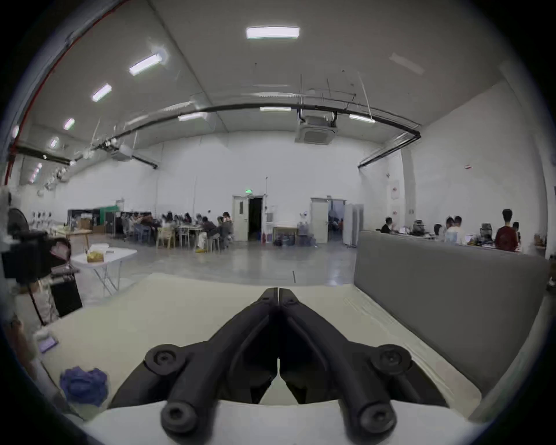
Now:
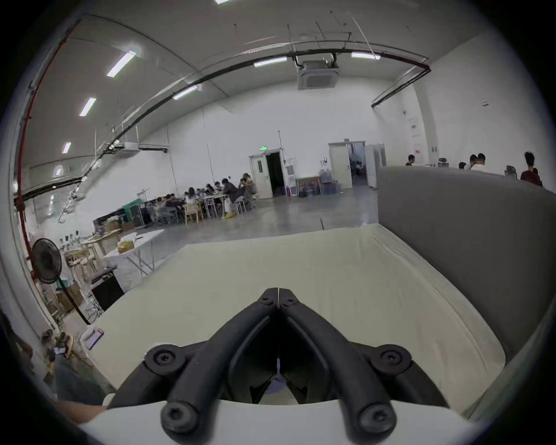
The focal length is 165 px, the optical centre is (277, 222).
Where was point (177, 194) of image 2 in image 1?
[154, 214]
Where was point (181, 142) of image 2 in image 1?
[172, 163]
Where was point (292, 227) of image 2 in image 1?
[263, 274]
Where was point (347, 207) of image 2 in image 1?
[321, 262]
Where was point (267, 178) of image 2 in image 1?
[246, 221]
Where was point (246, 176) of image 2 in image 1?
[225, 214]
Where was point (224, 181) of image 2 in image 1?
[202, 217]
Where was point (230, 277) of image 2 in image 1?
[201, 322]
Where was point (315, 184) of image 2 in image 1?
[291, 234]
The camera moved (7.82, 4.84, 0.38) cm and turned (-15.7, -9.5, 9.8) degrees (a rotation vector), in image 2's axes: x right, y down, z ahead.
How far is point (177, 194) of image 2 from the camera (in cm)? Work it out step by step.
In image 1: (154, 214)
Lens distortion: too large to triangulate
Estimated depth ~ 822.0 cm
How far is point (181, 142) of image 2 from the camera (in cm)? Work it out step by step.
In image 1: (172, 163)
Lens distortion: too large to triangulate
Estimated depth ~ 728.2 cm
